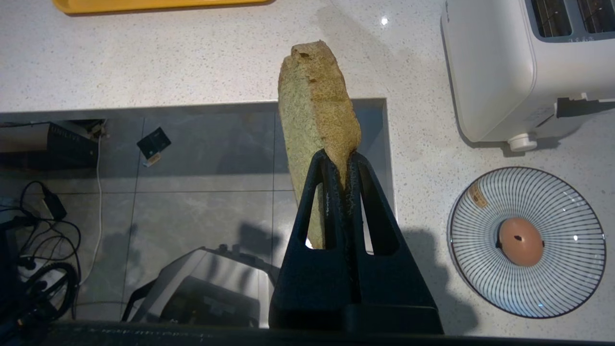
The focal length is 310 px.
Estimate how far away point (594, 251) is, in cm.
37.1
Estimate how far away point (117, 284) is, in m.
1.233
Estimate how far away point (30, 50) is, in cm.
51.1
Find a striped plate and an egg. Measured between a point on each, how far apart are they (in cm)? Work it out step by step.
Striped plate: pixel (567, 269), depth ≈ 38.0 cm
Egg: pixel (520, 240), depth ≈ 35.9 cm
Offset across the image ≈ 8.4 cm
Depth offset = 38.0 - 35.9 = 2.1 cm
Distance = sqrt(offset across the image^2 + depth offset^2) = sqrt(8.4^2 + 2.1^2) = 8.7 cm
